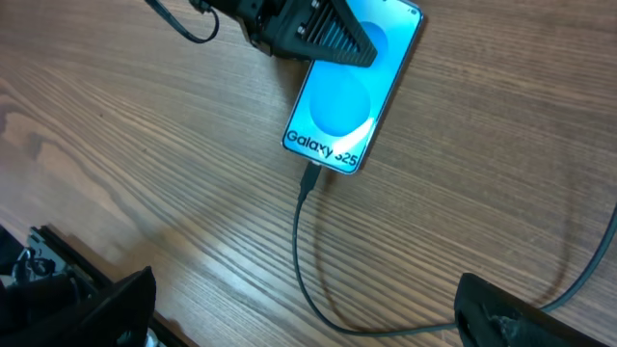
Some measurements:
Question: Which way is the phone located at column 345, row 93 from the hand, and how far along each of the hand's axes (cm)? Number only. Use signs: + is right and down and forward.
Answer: (3.3, -2.1, 20.4)

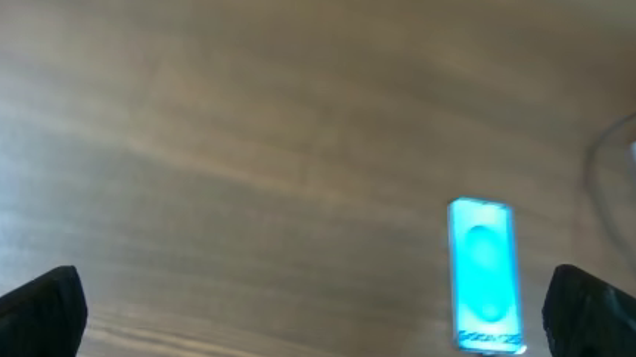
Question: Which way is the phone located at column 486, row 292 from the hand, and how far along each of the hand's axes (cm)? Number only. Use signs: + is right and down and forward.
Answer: (16.4, 28.4, 27.6)

